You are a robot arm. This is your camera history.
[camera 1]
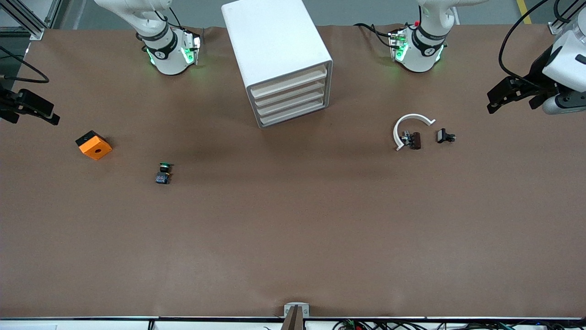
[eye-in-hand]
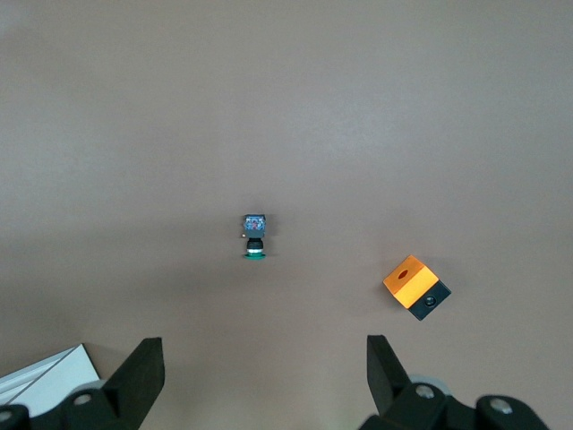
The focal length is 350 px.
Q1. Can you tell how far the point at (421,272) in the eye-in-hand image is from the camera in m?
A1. About 0.558 m

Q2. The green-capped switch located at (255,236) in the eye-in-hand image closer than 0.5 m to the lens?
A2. No

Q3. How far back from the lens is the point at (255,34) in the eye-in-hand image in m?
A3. About 0.578 m

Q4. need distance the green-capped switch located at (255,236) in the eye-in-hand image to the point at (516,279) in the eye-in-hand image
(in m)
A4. About 0.485 m

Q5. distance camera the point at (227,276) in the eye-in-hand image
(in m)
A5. About 0.645 m

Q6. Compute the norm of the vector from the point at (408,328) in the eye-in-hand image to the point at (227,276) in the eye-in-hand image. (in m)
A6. About 0.355 m

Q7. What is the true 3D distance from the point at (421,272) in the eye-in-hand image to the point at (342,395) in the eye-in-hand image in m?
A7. About 0.308 m

